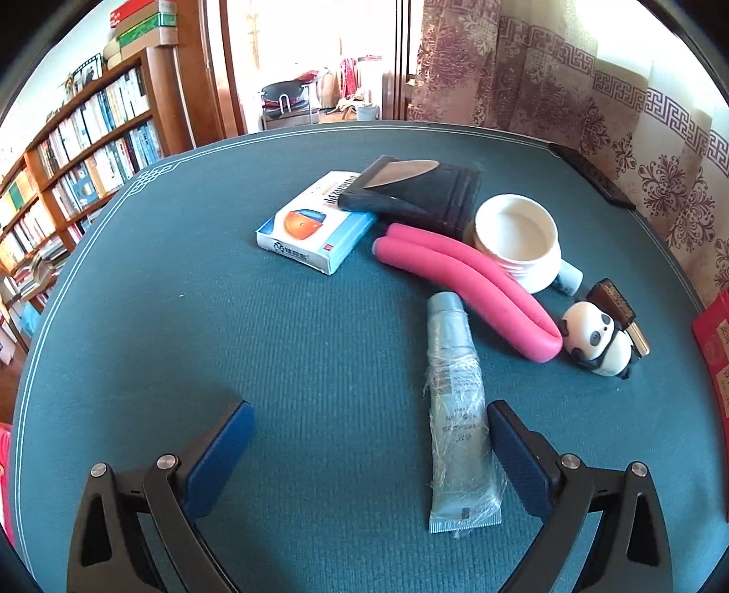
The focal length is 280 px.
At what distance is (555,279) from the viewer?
0.148m

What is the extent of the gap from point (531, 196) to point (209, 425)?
309 mm

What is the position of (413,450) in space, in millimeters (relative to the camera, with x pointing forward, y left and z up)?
(106, -18, -53)

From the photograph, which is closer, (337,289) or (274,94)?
(337,289)

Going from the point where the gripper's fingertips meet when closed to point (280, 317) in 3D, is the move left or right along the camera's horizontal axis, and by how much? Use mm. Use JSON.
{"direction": "left", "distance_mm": 46}

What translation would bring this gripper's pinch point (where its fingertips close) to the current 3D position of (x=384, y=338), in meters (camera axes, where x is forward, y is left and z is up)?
(0.005, -0.008, 0.026)

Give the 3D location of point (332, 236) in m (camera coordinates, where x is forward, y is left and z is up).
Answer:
(0.151, 0.021, 0.047)

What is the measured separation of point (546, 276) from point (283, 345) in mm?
149

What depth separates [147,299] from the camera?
0.148m

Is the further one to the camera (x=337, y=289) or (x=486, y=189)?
(x=486, y=189)

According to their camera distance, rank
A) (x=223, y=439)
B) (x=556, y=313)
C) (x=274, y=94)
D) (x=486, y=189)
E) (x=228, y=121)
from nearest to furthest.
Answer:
(x=223, y=439), (x=556, y=313), (x=486, y=189), (x=228, y=121), (x=274, y=94)

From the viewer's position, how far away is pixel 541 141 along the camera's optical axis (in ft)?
1.128

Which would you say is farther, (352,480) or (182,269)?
(182,269)

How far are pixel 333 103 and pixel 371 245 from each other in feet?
14.269

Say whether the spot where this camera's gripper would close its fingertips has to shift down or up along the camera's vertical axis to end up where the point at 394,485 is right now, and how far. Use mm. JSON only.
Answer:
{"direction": "down", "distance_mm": 31}

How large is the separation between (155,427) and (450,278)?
169mm

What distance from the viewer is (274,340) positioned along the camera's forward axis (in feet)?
0.440

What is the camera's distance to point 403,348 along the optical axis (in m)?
0.132

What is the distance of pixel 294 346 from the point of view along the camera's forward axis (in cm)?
13.2

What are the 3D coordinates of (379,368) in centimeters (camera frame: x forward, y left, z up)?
(12.7, -0.5, -2.2)

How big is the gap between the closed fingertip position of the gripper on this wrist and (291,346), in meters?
0.044

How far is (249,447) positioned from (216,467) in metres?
0.030

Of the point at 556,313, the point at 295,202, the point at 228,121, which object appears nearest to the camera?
the point at 556,313

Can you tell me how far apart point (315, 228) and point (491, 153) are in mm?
265

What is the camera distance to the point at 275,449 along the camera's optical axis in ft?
0.344

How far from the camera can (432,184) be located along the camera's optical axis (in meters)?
0.142

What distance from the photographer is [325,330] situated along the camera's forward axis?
0.451 ft
